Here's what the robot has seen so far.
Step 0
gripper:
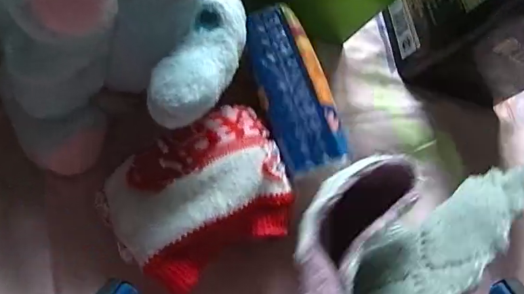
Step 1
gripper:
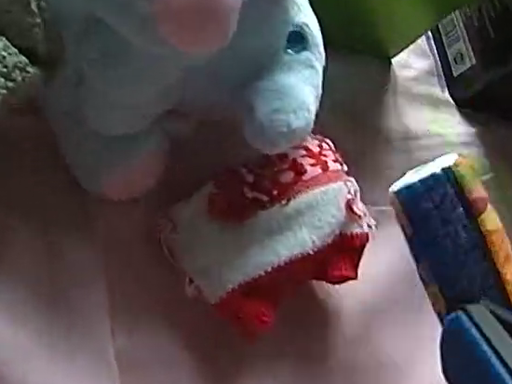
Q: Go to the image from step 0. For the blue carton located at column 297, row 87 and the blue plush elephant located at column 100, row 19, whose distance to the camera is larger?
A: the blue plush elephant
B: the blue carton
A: B
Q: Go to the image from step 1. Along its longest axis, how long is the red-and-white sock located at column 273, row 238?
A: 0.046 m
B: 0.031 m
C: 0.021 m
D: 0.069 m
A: D
